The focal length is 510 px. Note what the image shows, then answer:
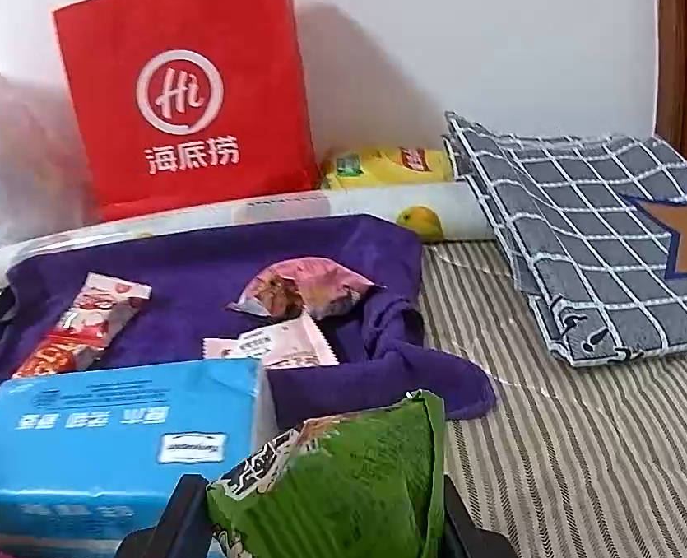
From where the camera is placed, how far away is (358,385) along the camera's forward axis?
257 millimetres

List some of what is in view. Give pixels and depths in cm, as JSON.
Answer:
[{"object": "folded checked cloth", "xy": [612, 231], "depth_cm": 39.0}, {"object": "green snack bag", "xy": [349, 544], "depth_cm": 8.1}]

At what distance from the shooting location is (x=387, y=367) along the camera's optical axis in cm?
25.7

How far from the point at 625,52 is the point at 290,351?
22.40 inches

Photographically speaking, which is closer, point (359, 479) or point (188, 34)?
point (359, 479)

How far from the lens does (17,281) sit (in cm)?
40.2

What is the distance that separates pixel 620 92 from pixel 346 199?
0.41m

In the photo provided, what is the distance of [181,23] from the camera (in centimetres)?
40.6

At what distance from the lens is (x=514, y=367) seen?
304 mm

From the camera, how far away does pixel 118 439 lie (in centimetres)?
18.9

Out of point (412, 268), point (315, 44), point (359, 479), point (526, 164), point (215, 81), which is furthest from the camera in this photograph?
point (315, 44)

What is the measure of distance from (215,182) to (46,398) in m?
0.31

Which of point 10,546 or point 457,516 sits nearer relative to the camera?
point 457,516

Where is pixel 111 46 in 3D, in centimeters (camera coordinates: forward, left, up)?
(41.2, 21.3, 23.1)

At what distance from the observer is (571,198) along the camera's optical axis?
43.0cm

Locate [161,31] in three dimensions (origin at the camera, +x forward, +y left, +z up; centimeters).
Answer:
(40.8, 16.1, 23.5)

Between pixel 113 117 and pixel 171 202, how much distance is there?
0.357 feet

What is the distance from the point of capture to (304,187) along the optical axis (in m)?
0.49
